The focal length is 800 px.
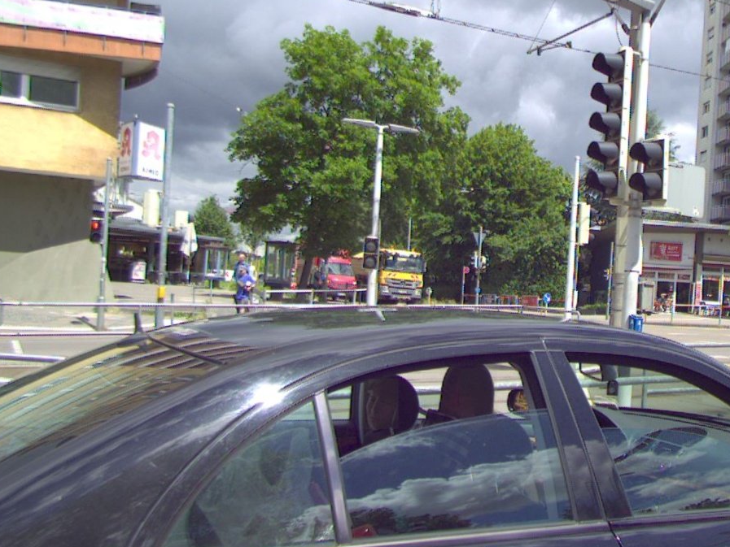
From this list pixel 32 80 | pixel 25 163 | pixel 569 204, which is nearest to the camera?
pixel 569 204

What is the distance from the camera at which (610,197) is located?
24.2 feet

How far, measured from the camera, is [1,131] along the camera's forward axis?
78.9 feet

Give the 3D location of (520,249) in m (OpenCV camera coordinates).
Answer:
(11.62, -1.72, 58.59)

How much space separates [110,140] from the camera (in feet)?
81.6

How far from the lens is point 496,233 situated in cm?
5982

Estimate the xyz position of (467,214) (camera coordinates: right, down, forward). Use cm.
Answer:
(815, -439, 6210)

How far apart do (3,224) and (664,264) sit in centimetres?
4480

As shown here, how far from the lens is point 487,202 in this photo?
6150 centimetres

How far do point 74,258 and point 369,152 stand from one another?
10580 mm

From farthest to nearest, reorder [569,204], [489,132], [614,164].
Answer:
[489,132] → [569,204] → [614,164]

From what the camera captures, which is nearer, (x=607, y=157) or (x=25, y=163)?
(x=607, y=157)

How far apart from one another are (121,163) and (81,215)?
2.44 meters

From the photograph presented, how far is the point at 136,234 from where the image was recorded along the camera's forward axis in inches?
1987

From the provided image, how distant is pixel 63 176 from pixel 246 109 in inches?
283

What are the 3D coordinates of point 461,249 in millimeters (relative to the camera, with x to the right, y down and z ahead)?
(7706, -1759, 62762)

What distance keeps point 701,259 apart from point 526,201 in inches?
571

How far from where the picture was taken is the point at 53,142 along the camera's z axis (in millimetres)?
24505

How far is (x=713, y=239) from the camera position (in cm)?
5539

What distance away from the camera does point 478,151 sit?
63.8m

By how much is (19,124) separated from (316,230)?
11301mm

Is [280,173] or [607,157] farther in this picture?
[280,173]
